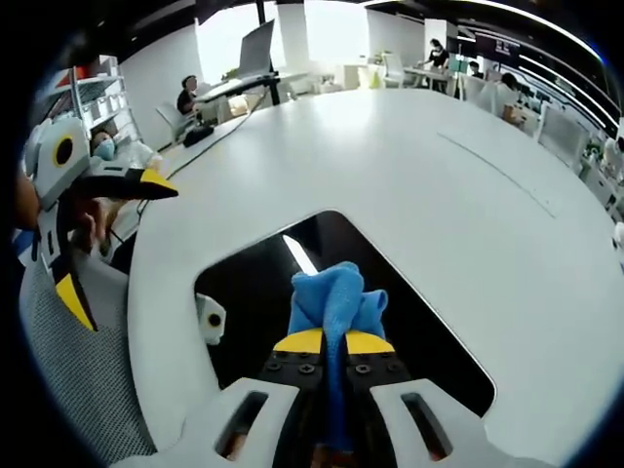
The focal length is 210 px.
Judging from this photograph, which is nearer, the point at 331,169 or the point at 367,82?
the point at 331,169

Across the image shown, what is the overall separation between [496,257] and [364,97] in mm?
609

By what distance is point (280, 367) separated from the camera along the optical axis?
67mm

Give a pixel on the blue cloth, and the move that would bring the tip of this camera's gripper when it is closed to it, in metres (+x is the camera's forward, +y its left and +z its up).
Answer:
[333, 300], offset (-0.014, 0.006, 0.020)

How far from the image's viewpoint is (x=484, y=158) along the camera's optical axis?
10.72 inches

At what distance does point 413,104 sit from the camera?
490mm

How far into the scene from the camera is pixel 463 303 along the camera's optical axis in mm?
131

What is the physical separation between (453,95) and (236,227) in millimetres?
4650

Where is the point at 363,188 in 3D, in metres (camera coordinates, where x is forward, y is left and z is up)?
(0.227, -0.043, 0.057)

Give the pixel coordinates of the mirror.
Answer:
(419,322)

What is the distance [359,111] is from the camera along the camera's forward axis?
42.9 cm

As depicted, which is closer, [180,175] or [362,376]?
[362,376]

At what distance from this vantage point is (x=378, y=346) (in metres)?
0.08

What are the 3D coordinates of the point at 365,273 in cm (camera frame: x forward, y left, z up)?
(15.4, -3.1, -2.6)

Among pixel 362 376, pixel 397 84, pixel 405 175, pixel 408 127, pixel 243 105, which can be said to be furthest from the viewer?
pixel 243 105

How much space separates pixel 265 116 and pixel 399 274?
1.760ft

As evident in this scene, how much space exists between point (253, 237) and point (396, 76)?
371.7 centimetres

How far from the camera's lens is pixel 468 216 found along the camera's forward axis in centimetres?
18.7

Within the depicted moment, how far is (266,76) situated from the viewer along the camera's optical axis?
0.53m
